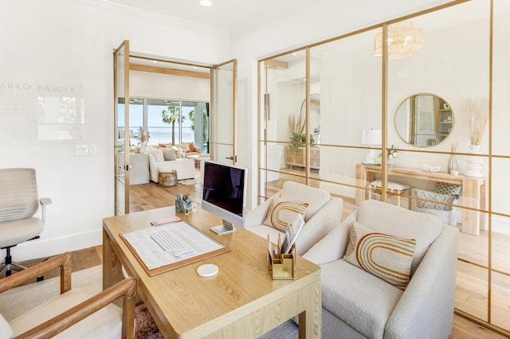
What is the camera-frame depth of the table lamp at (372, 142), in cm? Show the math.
Edge pixels: (371, 128), (371, 164)
Real span parallel to the image plane ~ 33.2 cm
Apparent span = 164 - 128 = 36 px
Focal length ~ 310 px
Depth = focal length * real span / apparent span = 310 * 33.2 / 36 = 285.9 cm
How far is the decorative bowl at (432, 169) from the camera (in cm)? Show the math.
Edge pixels: (421, 167), (440, 169)
Real span parallel to the image plane ~ 15.1 cm
Apparent span = sqrt((440 - 421)**2 + (169 - 167)**2) = 19 px
Depth = focal length * real span / apparent span = 310 * 15.1 / 19 = 246.4 cm
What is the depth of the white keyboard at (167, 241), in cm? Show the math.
Edge pixels: (150, 235), (183, 247)
Real span parallel to the image plane ~ 20.2 cm
Apparent span = sqrt((183 - 150)**2 + (247 - 235)**2) = 35 px
Depth = focal length * real span / apparent span = 310 * 20.2 / 35 = 178.9 cm
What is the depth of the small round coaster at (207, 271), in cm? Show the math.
Edge pixels: (196, 270), (218, 270)
Real span parallel to the image plane ~ 10.4 cm
Apparent span = 218 - 196 = 22 px
Depth = focal length * real span / apparent span = 310 * 10.4 / 22 = 146.5 cm
